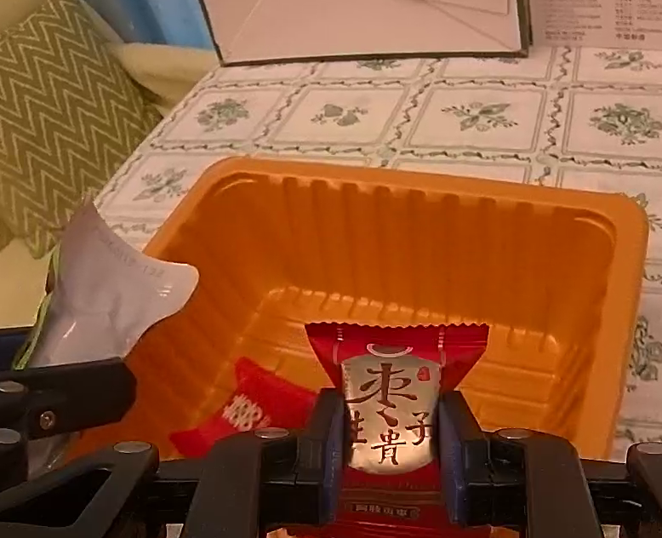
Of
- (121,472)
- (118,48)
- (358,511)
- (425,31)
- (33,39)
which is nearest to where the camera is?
(121,472)

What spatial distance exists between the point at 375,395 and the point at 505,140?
11.12 inches

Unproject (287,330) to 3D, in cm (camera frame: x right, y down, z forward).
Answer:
(-2.3, 3.2, 32.5)

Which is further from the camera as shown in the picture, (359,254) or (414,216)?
(359,254)

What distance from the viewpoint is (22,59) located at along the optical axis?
1011mm

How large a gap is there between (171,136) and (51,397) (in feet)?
1.236

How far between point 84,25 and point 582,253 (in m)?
1.129

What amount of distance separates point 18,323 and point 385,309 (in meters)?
0.812

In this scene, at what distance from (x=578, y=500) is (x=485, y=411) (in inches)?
7.71

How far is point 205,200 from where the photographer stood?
12.38 inches

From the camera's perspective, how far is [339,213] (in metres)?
0.301

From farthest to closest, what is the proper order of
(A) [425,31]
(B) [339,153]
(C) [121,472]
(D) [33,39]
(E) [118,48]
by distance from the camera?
(E) [118,48] → (D) [33,39] → (A) [425,31] → (B) [339,153] → (C) [121,472]

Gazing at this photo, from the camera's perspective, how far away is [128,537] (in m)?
0.074

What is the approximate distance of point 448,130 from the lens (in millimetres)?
406

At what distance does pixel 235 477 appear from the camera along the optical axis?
0.272 ft

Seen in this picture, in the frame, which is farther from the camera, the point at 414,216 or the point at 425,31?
the point at 425,31

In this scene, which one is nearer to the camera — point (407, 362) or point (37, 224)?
point (407, 362)

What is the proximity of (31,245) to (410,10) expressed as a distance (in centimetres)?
85.5

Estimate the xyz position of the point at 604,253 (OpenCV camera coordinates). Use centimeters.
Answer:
(10.9, -0.6, 23.9)

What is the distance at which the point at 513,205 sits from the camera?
0.256 meters

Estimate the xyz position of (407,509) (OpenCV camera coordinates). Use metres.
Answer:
(0.016, 0.053, 0.133)

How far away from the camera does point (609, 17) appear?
42.1 cm

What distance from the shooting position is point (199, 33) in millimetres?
1199
